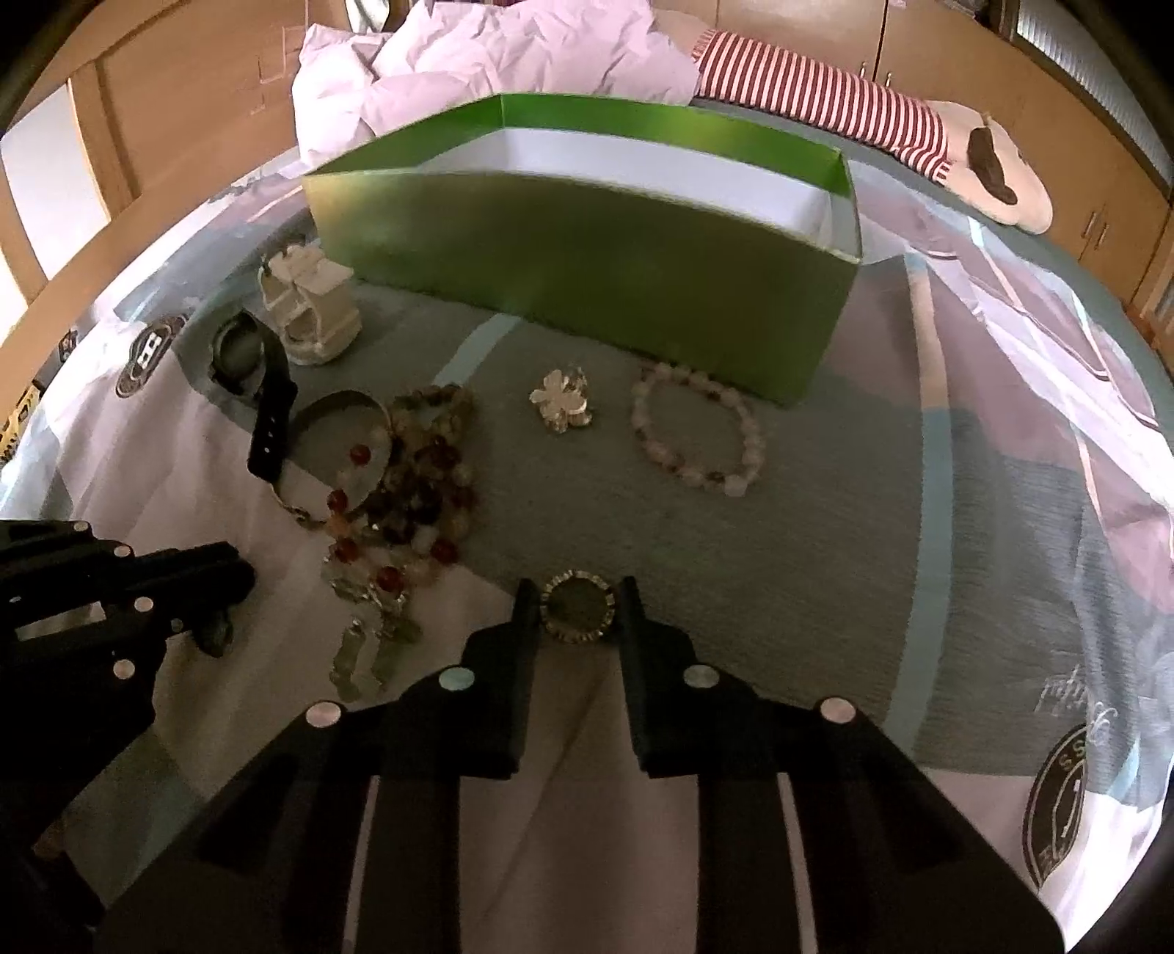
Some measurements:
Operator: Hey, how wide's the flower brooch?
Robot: around 1.9 centimeters
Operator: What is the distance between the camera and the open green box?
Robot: around 16.1 centimeters
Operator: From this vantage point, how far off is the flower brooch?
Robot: around 15.9 centimeters
